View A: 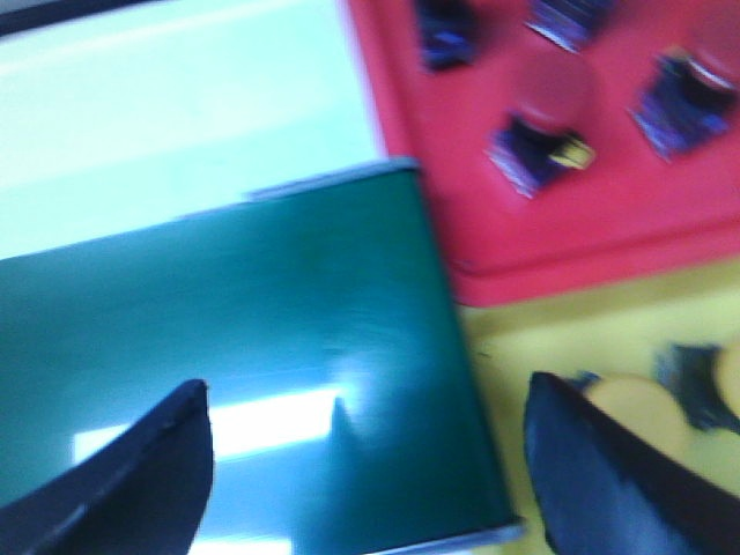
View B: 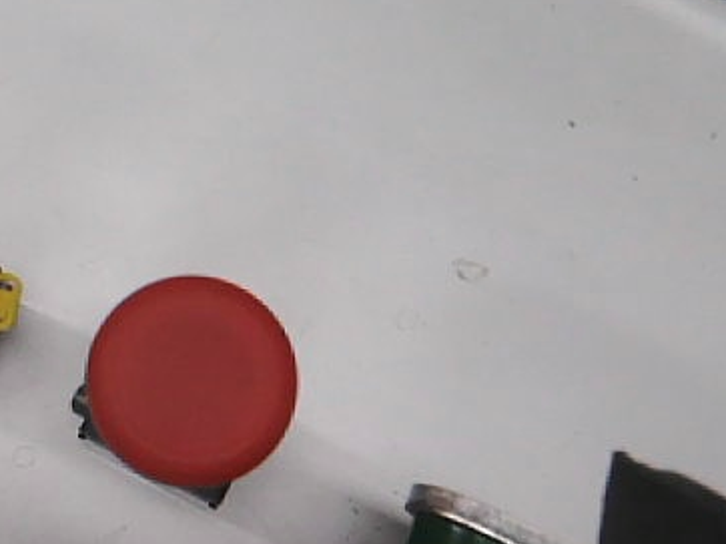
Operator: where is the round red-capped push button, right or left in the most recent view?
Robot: left
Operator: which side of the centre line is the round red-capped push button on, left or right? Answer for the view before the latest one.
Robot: right
